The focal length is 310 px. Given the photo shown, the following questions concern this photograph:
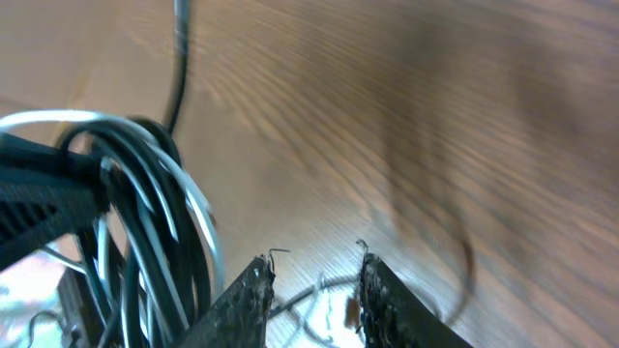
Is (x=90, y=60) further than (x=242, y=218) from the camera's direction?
Yes

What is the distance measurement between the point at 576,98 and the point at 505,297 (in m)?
0.140

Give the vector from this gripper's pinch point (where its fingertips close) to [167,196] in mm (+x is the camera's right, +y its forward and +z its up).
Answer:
(-55, 30, 25)

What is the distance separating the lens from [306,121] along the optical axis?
0.329 metres

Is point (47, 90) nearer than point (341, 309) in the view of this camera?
No

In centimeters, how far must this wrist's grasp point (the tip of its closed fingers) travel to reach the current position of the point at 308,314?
21.4

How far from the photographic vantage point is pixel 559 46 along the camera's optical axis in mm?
215

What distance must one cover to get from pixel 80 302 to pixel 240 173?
37.2 centimetres

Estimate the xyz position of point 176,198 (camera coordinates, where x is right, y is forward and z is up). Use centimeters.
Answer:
(-5.3, 12.8, -1.1)

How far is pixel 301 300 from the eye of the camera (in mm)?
293

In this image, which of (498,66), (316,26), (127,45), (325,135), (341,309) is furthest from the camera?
(127,45)

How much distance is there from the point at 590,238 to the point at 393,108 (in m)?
0.162

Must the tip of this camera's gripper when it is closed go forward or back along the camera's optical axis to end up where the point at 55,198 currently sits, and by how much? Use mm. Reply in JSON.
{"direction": "forward", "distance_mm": 24}

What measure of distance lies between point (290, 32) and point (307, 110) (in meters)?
0.108

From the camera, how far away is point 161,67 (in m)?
0.529

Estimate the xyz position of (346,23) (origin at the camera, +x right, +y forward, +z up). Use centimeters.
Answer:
(4.2, 32.3, 15.4)

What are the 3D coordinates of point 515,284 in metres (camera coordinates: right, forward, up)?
(0.138, 0.204, -0.074)

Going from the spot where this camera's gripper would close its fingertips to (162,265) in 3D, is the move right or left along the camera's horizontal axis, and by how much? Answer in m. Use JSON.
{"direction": "left", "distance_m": 0.059}

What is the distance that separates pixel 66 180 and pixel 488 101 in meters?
0.264

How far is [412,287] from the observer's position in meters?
0.240

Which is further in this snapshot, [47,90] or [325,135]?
[47,90]

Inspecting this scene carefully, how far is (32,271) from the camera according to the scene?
88.2 centimetres

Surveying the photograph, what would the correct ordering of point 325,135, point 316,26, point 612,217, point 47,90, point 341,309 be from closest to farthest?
point 612,217
point 341,309
point 325,135
point 316,26
point 47,90

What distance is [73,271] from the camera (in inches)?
21.27

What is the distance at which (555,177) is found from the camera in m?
0.203

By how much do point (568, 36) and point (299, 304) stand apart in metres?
0.297

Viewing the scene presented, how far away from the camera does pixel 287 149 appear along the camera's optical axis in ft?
1.103
